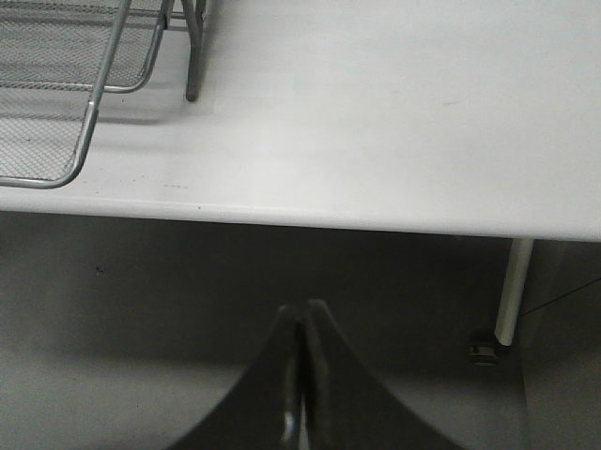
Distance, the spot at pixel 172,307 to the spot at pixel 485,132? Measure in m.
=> 0.869 meters
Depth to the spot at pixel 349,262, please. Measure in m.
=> 1.126 meters
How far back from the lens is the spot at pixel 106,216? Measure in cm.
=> 40.5 centimeters
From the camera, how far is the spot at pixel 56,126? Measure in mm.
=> 431 millimeters
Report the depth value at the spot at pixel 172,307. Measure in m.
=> 1.096 meters
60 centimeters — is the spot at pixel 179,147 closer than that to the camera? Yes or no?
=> Yes
